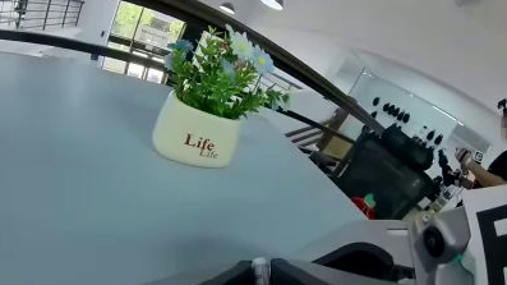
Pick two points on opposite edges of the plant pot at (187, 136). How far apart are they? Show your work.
Physical size: about 11.7 cm
Opposite edges: (157, 118), (233, 151)
Size in pixels = sqrt((233 - 157)^2 + (151 - 118)^2) = 83 px
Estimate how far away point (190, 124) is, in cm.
23.2
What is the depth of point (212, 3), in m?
4.181
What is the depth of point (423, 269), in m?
0.092
